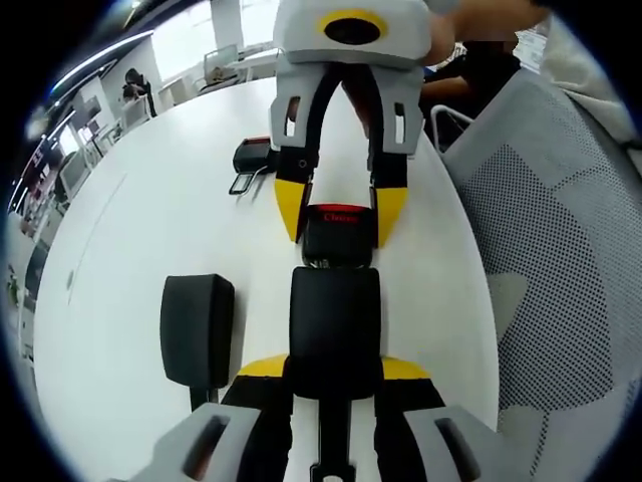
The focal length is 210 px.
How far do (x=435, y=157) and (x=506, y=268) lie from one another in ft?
0.541

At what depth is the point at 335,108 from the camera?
0.974 ft

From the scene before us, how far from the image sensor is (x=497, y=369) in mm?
115

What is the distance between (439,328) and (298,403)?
0.111 metres

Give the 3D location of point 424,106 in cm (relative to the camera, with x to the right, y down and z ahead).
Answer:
(35.2, -56.1, 59.2)

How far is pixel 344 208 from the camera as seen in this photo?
5.80 inches

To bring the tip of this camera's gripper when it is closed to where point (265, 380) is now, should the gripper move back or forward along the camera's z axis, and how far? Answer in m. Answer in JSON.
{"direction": "back", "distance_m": 0.037}

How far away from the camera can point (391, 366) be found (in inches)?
3.61

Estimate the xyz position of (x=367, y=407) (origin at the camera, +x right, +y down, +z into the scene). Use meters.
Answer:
(0.024, 0.097, 0.111)

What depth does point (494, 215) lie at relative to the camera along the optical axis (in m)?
0.179

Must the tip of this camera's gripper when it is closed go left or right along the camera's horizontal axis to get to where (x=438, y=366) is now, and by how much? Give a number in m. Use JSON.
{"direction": "right", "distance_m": 0.073}

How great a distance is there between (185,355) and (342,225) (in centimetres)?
13.9

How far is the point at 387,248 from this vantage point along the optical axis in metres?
0.167

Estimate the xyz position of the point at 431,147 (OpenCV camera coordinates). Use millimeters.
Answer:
(142, -154, 245)

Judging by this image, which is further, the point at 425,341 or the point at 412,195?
the point at 412,195

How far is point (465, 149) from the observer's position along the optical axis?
0.195 meters

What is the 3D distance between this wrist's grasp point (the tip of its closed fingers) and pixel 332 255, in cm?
6.5

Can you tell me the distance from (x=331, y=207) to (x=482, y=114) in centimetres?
22.7

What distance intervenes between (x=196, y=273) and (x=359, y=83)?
19.8cm

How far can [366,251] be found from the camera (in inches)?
5.62

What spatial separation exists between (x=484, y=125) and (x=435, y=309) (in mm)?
218

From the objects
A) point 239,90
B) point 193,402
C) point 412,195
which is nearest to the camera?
point 193,402

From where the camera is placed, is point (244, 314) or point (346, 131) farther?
point (346, 131)

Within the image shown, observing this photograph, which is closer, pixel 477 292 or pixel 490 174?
pixel 477 292

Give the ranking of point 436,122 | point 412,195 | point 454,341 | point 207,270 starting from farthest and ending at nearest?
point 436,122
point 412,195
point 207,270
point 454,341

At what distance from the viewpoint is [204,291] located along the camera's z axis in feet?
0.393

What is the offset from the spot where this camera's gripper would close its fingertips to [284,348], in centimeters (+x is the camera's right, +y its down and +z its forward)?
(-3.4, 0.3, 1.5)
